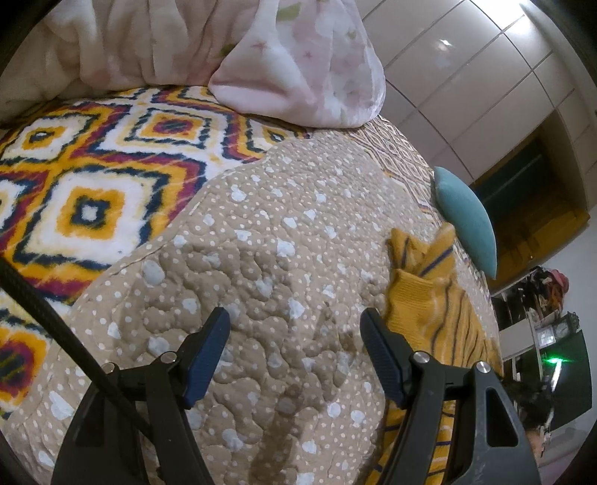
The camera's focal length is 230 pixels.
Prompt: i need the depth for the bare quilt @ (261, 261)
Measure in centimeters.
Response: 15.8

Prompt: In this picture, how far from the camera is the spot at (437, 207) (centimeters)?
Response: 69.1

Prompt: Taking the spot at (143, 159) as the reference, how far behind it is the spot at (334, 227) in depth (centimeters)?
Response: 8.8

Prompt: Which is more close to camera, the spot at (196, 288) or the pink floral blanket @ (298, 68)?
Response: spot at (196, 288)

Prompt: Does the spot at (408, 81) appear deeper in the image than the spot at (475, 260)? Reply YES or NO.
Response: YES.

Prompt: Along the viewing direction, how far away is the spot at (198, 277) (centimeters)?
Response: 12.6

